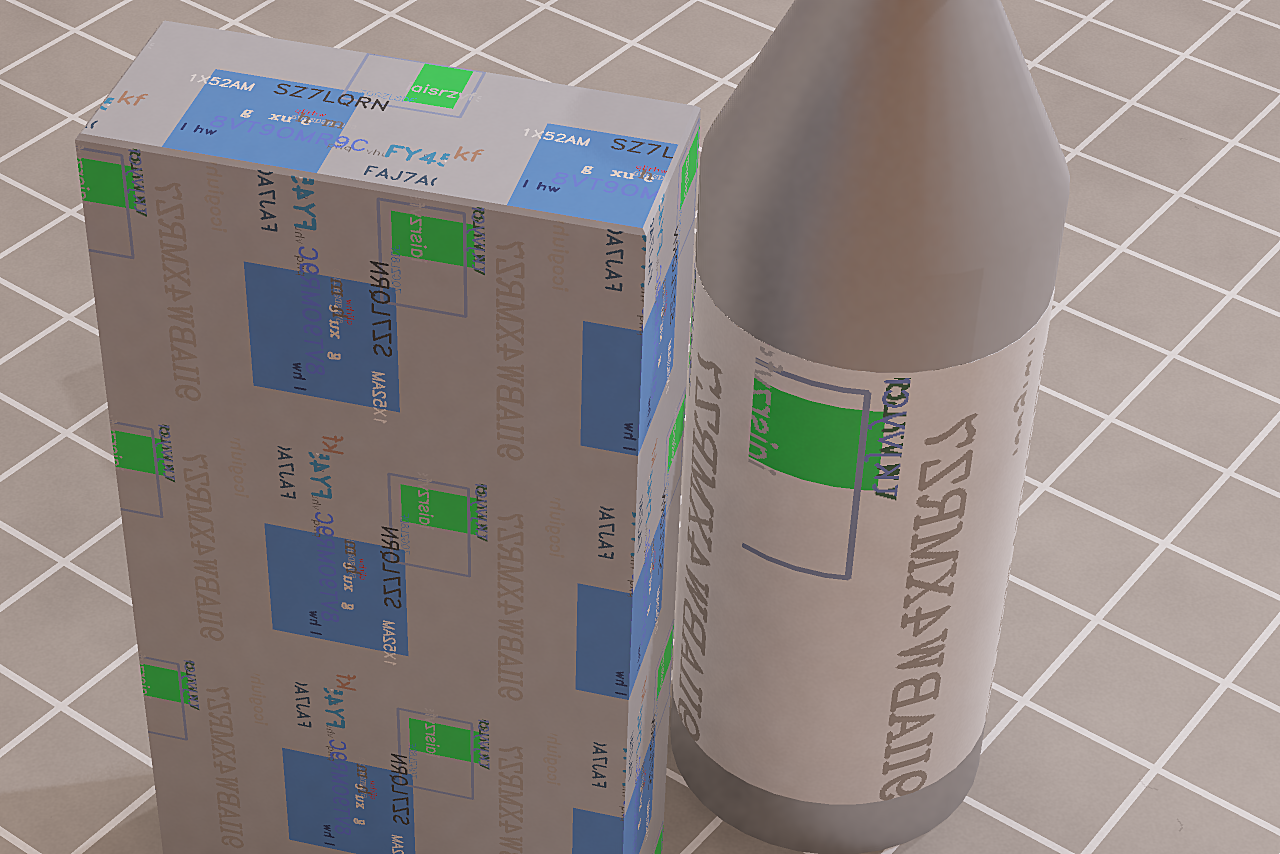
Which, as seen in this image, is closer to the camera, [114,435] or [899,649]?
[114,435]

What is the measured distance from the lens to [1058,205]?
47.0 centimetres

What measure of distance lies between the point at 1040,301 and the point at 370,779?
0.149 m

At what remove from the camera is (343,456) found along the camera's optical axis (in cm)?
45.0

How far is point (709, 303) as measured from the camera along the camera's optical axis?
484 millimetres

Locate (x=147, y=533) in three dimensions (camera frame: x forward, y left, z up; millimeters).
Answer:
(473, 86, -19)

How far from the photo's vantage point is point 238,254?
428 millimetres

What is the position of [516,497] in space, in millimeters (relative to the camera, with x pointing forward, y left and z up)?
(446, 20, -12)

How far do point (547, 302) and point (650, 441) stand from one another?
3.6 cm

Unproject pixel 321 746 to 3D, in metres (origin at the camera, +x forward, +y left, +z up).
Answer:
(0.496, 0.058, -0.058)

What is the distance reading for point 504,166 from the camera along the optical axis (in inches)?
16.45

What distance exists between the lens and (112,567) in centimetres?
60.7

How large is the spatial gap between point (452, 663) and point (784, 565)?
0.067 m

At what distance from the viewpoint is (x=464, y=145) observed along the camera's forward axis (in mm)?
422

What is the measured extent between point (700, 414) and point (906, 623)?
55 millimetres

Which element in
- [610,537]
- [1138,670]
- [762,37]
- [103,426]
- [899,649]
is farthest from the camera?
[762,37]

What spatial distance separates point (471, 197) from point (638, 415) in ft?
0.147

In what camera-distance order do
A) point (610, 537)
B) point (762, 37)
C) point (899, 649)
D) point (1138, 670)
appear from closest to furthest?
point (610, 537), point (899, 649), point (1138, 670), point (762, 37)

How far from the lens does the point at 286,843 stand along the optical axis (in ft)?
1.694

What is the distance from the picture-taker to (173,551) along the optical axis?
0.474 m

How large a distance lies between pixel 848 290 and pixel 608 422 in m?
0.053

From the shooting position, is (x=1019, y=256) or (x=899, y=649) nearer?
(x=1019, y=256)

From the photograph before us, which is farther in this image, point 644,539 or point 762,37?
point 762,37
